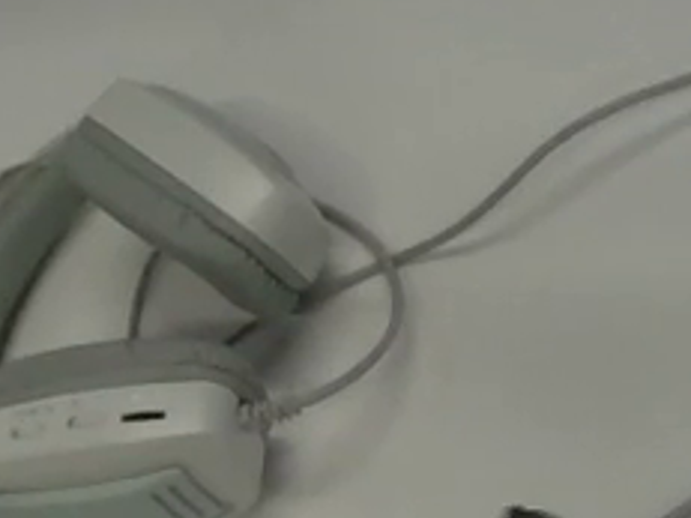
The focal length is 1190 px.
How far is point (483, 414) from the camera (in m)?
0.406
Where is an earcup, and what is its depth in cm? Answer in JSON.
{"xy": [118, 181], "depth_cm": 41.8}
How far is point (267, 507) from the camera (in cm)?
44.1
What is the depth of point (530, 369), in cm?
40.3
